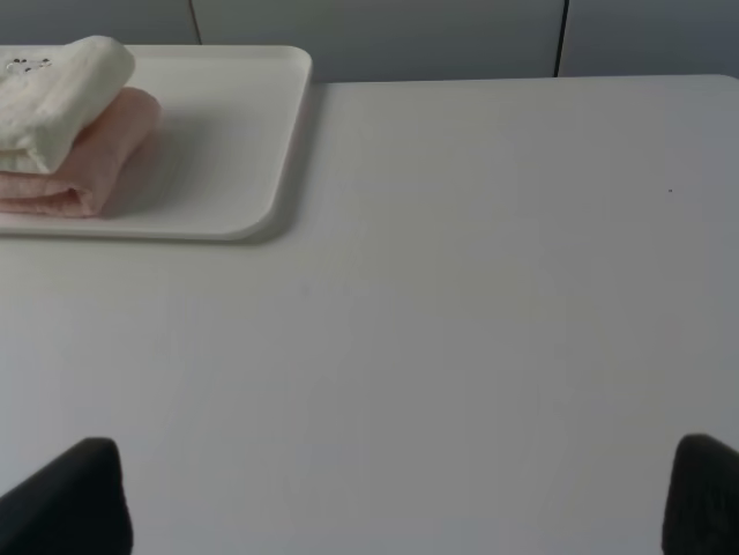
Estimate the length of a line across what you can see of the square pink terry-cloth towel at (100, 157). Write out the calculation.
Real size ≈ 12.8 cm
Edge pixels: (22, 212), (157, 119)
Size in the image = √((157 - 22)² + (212 - 119)²) = 164 px
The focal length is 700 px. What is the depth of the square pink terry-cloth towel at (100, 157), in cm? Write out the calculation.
Distance = focal length · real size / size in the image = 700 · 12.8 / 164 = 54.6 cm
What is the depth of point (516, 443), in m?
0.398
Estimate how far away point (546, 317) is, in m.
0.453
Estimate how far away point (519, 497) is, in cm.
37.8
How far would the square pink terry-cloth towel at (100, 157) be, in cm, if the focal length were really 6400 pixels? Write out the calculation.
Distance = focal length · real size / size in the image = 6400 · 12.8 / 164 = 499.5 cm
